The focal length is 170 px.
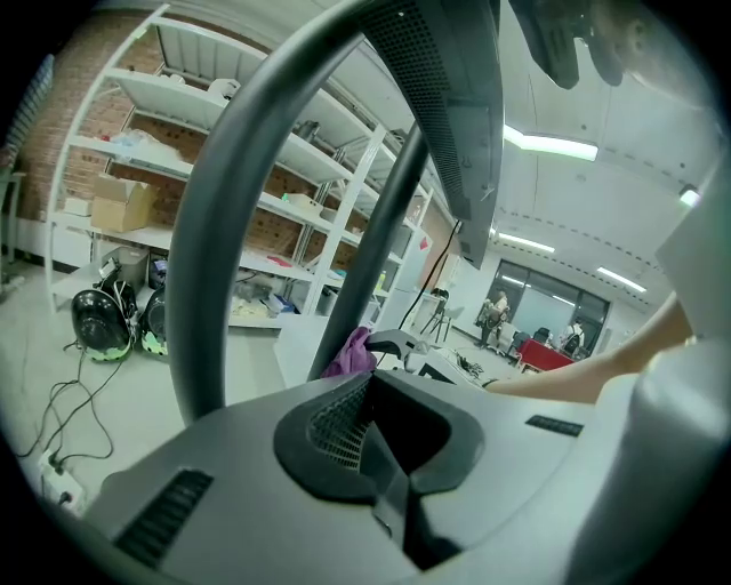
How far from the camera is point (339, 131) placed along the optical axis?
1219mm

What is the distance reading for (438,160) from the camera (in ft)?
0.569

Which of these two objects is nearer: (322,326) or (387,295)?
(322,326)

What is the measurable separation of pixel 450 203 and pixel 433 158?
114 millimetres

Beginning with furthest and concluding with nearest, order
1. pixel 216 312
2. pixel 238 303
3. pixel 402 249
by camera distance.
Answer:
pixel 402 249, pixel 238 303, pixel 216 312

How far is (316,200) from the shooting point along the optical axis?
165.6 centimetres

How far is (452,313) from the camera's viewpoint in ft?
9.598

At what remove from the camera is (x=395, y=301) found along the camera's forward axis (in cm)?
225.9

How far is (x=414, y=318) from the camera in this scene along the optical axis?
295.0 cm

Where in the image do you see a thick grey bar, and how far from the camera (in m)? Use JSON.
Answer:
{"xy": [227, 217], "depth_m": 0.081}

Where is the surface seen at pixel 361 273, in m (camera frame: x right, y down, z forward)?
(-0.011, -0.021, 0.254)

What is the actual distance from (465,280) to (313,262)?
456.8 cm

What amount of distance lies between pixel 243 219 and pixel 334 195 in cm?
196.9

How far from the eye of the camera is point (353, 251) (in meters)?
2.247

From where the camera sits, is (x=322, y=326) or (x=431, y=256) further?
(x=431, y=256)

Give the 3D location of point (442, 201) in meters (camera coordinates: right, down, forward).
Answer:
(1.421, -1.662, 2.982)

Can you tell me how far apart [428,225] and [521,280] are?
3.211 meters

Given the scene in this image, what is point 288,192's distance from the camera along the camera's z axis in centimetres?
149.1
